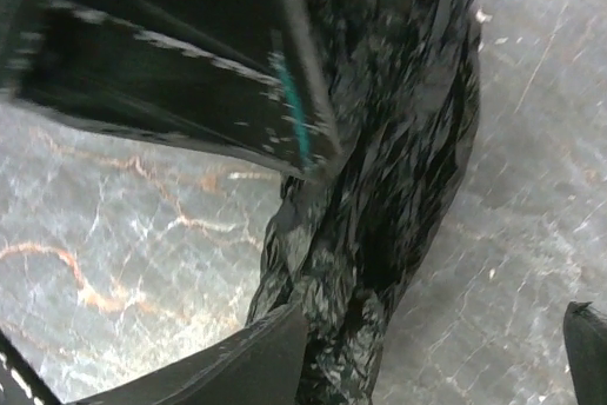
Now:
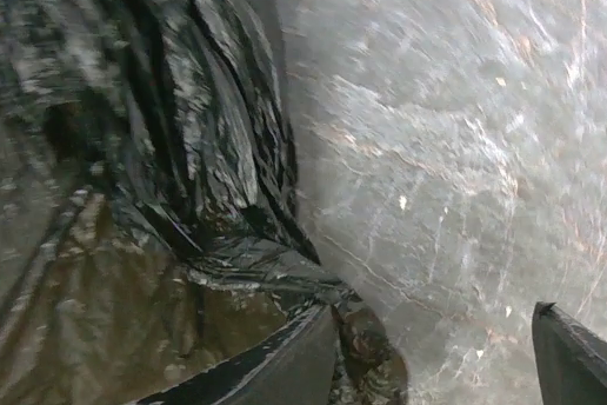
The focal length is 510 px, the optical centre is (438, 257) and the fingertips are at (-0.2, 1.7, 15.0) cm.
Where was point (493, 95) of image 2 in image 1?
[566, 206]
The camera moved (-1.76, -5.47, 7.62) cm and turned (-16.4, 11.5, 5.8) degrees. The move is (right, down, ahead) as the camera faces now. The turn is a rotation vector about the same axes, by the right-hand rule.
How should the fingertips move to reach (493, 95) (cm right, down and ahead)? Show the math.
Same point in image 1: (566, 206)
Lens distortion: small
Corrected for the turn = (566, 206) rotated by (16.4, -11.5, -5.8) degrees = (452, 45)
Disparity in y = 45 - 95 = -50 px
Pixels from centre = 45 - 257 = -212 px
Depth = (focal length * move down - pixels from centre * move ahead) / disparity = (510 * (-5.47) - (-212) * 7.62) / (-50) = (-2789.7 - (-1615.44)) / (-50) = -1174.26 / (-50) = 23.5 cm
Right of the camera = (x - centre x) * depth / focal length = (493 - 438) * 23.5 / 510 = 2.5 cm
Down from the camera = (y - centre y) * depth / focal length = (95 - 257) * 23.5 / 510 = -7.5 cm
Offset = (right, down, depth) - fingertips = (2.5, -7.5, 23.5) - (-0.2, 1.7, 15.0) = (2.7, -9.2, 8.5) cm
Between the fingers? no
